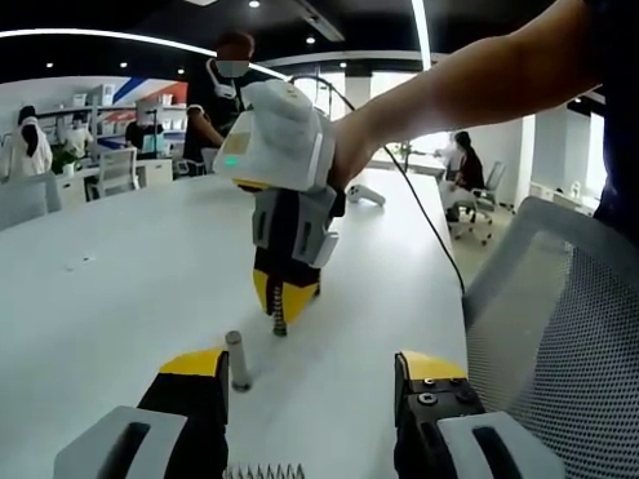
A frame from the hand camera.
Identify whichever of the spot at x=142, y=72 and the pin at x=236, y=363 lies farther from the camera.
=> The spot at x=142, y=72.
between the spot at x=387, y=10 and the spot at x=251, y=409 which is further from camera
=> Farther: the spot at x=387, y=10
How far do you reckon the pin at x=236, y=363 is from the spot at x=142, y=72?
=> About 19.3 feet.
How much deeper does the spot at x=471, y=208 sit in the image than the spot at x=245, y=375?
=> Just about 9.6 feet.
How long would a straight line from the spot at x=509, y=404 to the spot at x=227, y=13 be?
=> Best guess: 15.6 feet.
